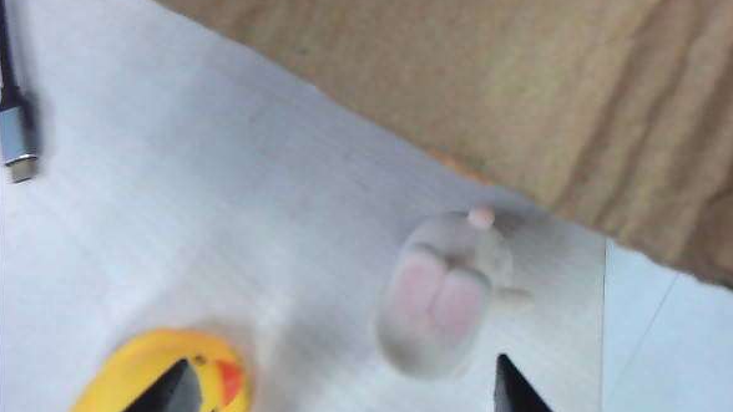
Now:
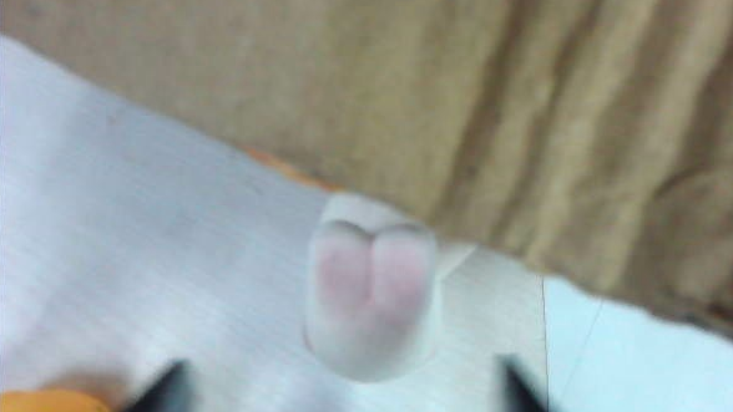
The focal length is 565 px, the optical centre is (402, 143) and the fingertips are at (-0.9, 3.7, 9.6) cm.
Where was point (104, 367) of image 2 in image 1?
[234, 319]
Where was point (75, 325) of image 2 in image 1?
[213, 282]
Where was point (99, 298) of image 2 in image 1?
[233, 262]
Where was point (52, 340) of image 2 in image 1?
[194, 292]
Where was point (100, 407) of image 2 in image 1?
[235, 351]
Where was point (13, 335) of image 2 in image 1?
[163, 285]
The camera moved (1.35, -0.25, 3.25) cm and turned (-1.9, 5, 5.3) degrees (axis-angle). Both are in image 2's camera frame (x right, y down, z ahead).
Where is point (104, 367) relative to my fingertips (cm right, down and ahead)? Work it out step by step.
In image 1: (234, 319)
Lens distortion: small
Corrected for the turn = (234, 319) rotated by (1.9, -5, -5.3) degrees = (198, 321)
Shift in x = 198 − 104 = 94 px
Pixels from centre = 198 − 402 = -204 px
Depth = (focal length × move right − pixels from centre × move ahead) ÷ shift = (565 × 1.35 − (-204) × 3.25) ÷ 94 = (762.75 − (-663)) ÷ 94 = 1425.75 ÷ 94 = 15.2 cm
Right of the camera = (x − centre x) × depth ÷ focal length = (104 − 402) × 15.2 ÷ 565 = -8.0 cm
Down from the camera = (y − centre y) × depth ÷ focal length = (367 − 143) × 15.2 ÷ 565 = 6.0 cm
From the fingertips = (right, down, depth) − fingertips = (-8.0, 6.0, 15.2) − (-0.9, 3.7, 9.6) = (-7.1, 2.3, 5.6) cm
Between the fingers? no
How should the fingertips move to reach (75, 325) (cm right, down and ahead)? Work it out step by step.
In image 1: (213, 282)
Lens distortion: small
Corrected for the turn = (213, 282) rotated by (1.9, -5, -5.3) degrees = (172, 286)
Shift in x = 172 − 75 = 97 px
Pixels from centre = 172 − 402 = -230 px
Depth = (focal length × move right − pixels from centre × move ahead) ÷ shift = (565 × 1.35 − (-230) × 3.25) ÷ 97 = (762.75 − (-747.5)) ÷ 97 = 1510.25 ÷ 97 = 15.6 cm
Right of the camera = (x − centre x) × depth ÷ focal length = (75 − 402) × 15.6 ÷ 565 = -9.0 cm
Down from the camera = (y − centre y) × depth ÷ focal length = (325 − 143) × 15.6 ÷ 565 = 5.0 cm
From the fingertips = (right, down, depth) − fingertips = (-9.0, 5.0, 15.6) − (-0.9, 3.7, 9.6) = (-8.1, 1.3, 6.0) cm
Between the fingers? no
